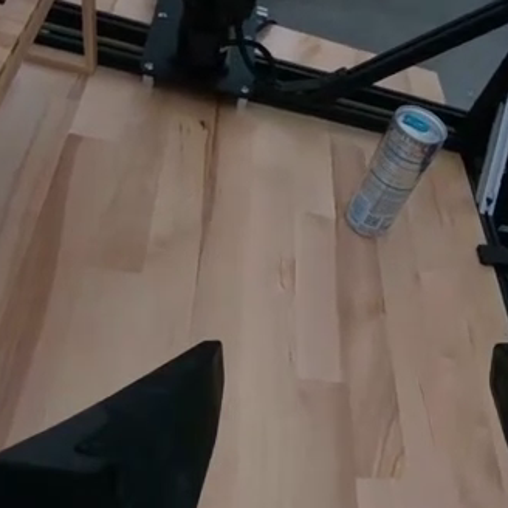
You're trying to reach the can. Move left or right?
right
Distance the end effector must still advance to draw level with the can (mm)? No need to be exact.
368
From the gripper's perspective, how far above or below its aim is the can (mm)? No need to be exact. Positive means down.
-26
